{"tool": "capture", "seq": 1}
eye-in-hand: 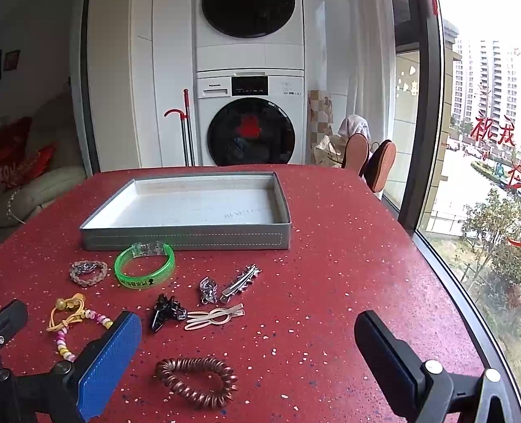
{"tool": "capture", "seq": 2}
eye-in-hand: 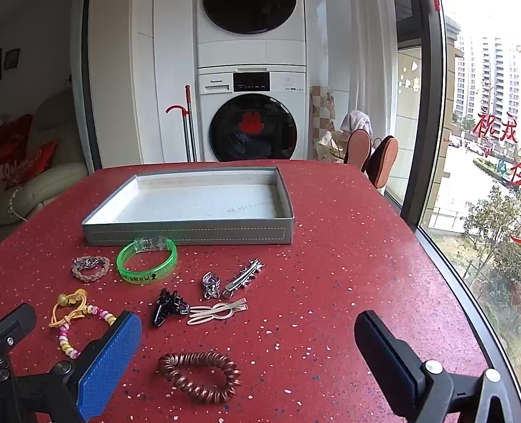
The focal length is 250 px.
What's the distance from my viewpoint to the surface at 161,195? Relative to the camera, the surface at 161,195 sits at a depth of 45.1 centimeters.
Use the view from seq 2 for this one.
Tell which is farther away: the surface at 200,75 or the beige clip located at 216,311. Seen from the camera, of the surface at 200,75 and the beige clip located at 216,311 the further one is the surface at 200,75.
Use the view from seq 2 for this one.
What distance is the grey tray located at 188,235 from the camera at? Looking through the camera, the grey tray located at 188,235 is about 30.0 centimeters away.
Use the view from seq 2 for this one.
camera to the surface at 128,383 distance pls The camera is separated from the surface at 128,383 by 13.9 centimeters.
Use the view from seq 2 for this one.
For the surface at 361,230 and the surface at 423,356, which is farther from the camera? Of the surface at 361,230 and the surface at 423,356, the one sitting further away is the surface at 361,230.
